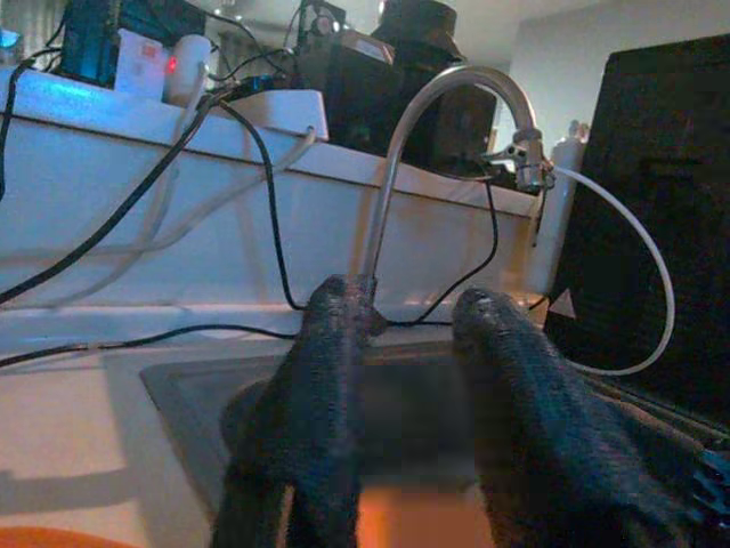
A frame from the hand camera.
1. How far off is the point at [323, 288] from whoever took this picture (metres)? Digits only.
0.099
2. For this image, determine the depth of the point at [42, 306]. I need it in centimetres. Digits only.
41.8
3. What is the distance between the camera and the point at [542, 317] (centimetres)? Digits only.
74.4
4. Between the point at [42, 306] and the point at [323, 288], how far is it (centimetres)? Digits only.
42.7
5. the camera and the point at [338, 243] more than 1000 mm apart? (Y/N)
N.
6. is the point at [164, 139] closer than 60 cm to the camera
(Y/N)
Y.
